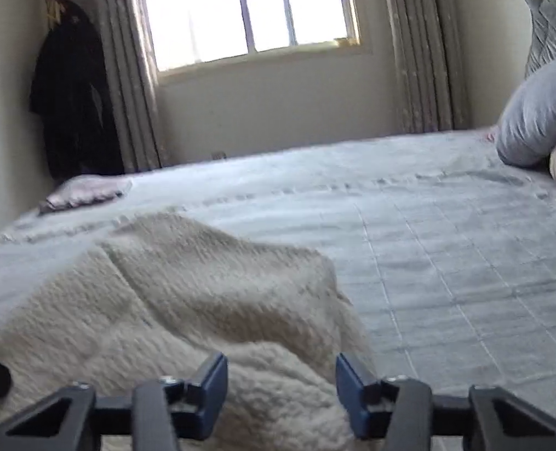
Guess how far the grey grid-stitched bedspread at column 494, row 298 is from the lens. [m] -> 0.39m
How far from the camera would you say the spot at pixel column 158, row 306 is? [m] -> 0.24m
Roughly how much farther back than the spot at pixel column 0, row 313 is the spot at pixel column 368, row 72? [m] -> 1.81m
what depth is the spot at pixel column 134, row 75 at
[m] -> 2.25m
